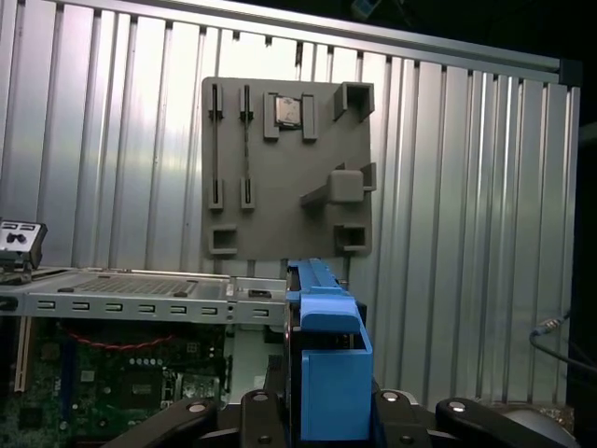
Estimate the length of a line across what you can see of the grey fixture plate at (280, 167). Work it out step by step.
Real span: about 20.2 cm
Edges: (203, 171), (375, 172)
Span in pixels = sqrt((375 - 203)^2 + (172 - 171)^2) = 172 px
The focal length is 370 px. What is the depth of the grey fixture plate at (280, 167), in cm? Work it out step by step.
Depth = focal length * real span / span in pixels = 370 * 20.2 / 172 = 43.5 cm
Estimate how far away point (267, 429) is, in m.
0.091
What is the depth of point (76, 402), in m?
0.395
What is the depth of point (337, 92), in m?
0.447
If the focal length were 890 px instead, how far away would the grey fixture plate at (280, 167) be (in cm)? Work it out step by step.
Depth = focal length * real span / span in pixels = 890 * 20.2 / 172 = 104.5 cm
